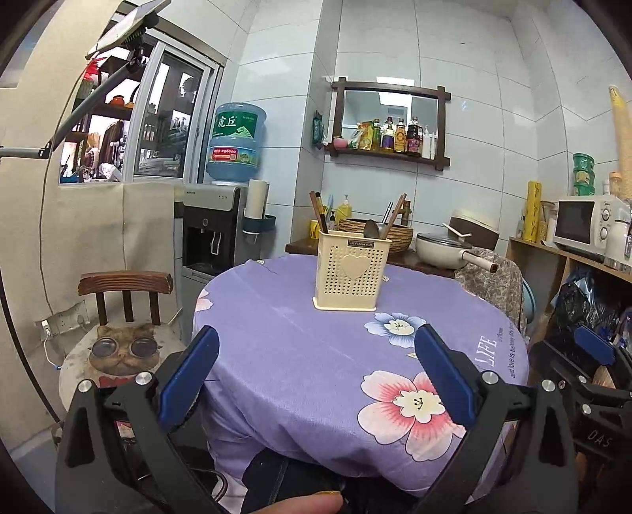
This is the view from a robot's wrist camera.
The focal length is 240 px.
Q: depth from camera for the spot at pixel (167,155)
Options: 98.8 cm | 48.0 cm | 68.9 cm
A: 98.8 cm
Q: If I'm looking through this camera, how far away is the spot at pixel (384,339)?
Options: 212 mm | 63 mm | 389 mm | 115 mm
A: 389 mm
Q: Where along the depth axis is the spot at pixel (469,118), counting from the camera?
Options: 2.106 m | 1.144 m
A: 1.144 m
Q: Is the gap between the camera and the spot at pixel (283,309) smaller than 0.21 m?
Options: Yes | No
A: No
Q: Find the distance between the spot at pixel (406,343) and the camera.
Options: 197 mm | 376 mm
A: 376 mm
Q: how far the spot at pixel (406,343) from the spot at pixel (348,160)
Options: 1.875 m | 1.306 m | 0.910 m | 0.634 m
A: 1.306 m
